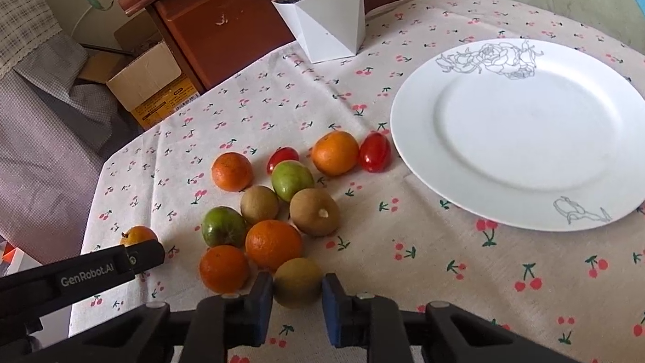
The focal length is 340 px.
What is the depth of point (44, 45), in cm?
42.6
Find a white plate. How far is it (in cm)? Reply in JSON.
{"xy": [530, 135], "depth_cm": 18.6}
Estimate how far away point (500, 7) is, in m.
0.320
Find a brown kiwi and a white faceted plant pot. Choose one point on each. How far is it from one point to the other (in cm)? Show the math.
Brown kiwi: pixel (313, 209), depth: about 19.6 cm
White faceted plant pot: pixel (326, 22), depth: about 32.7 cm
Difference across the image: about 19.4 cm
Depth difference = 32.7 - 19.6 = 13.1 cm
Total distance = sqrt(difference across the image^2 + depth difference^2) = sqrt(19.4^2 + 13.1^2) = 23.4 cm
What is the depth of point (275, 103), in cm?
34.8
